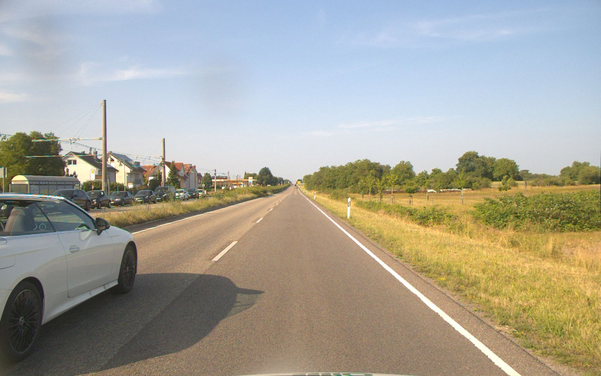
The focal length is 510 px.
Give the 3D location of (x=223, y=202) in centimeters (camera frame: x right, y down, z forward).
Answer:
(-706, 143, 4335)

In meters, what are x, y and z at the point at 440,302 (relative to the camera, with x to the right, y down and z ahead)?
(1.94, 1.61, 7.26)

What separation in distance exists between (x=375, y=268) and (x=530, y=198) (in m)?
21.0

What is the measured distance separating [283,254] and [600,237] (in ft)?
57.5

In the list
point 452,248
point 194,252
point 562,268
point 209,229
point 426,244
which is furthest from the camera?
point 209,229

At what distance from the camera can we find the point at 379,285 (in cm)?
864

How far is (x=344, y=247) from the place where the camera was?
570 inches

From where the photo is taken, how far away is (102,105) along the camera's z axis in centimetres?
5739

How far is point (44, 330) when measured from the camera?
4.78 meters

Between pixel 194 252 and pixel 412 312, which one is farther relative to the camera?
pixel 194 252

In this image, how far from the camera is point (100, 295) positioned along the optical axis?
6.12 meters

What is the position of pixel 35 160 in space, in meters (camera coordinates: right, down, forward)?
(-31.23, -2.73, 58.54)

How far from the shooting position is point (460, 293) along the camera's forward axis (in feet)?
26.3

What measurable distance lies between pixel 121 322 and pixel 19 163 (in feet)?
216

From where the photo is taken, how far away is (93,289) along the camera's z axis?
5973 mm

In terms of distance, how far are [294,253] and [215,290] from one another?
5.07 meters

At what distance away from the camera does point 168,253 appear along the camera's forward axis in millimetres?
12348

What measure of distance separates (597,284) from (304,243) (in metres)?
8.10

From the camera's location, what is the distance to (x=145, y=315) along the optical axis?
20.8 ft

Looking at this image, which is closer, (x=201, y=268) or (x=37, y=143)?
(x=201, y=268)

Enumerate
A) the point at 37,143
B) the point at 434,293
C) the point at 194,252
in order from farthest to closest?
the point at 37,143 → the point at 194,252 → the point at 434,293

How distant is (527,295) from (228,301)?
452 cm

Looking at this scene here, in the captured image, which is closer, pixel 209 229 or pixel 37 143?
pixel 209 229
